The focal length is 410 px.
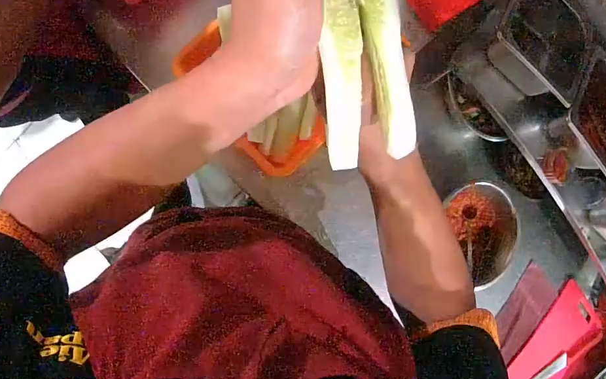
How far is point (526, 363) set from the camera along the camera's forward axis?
685 mm

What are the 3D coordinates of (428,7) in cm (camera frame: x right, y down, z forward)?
(23.6, -31.4, 64.6)

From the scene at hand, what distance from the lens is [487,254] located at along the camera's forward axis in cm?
65.0

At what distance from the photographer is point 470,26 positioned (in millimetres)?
657

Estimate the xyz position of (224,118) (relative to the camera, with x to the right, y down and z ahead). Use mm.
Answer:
(-44, -40, 224)

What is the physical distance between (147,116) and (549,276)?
2.722 ft

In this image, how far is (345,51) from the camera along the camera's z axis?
23.2 centimetres

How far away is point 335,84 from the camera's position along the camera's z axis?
244 mm

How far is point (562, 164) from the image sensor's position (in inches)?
22.36

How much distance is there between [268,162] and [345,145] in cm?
30.8

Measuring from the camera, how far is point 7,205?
0.249 metres

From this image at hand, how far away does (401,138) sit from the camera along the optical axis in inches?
10.42

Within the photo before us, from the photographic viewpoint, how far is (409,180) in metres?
0.342

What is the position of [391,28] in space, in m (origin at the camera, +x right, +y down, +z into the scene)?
(0.057, -0.096, 0.230)
